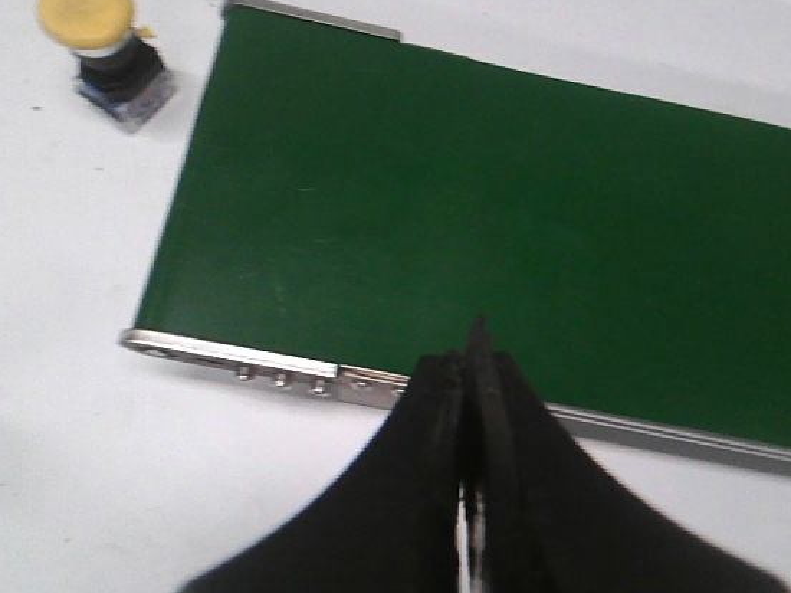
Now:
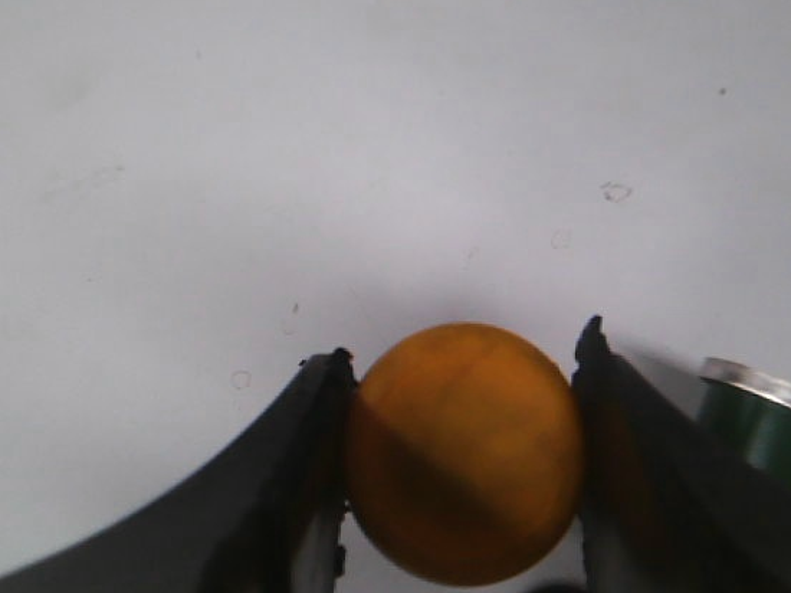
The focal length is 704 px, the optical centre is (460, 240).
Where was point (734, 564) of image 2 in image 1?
on the gripper
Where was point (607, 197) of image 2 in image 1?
[218, 5]
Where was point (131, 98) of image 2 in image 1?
out of view
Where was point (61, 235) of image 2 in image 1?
out of view
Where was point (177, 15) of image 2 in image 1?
out of view
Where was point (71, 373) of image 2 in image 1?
out of view
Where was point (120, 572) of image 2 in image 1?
on the gripper
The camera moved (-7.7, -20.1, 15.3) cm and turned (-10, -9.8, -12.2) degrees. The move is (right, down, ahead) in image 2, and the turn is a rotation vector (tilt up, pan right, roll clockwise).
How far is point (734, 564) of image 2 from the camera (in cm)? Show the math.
Same point in image 1: it moves with the camera, so can't triangulate
Estimated depth: about 6.7 cm
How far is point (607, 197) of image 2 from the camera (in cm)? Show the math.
Same point in image 1: (218, 5)
Lens distortion: small
Without the rotation = (218, 5) rotated by (10, 9.8, 12.2) degrees = (401, -165)
Shift in y = -165 - 197 = -362 px
Pixels from centre = -165 - 240 = -405 px
Depth = (focal length * move down - pixels from centre * move ahead) / shift = (704 * (-20.1) - (-405) * 15.3) / (-362) = (-14150.4 - (-6196.5)) / (-362) = -7953.9 / (-362) = 22.0 cm
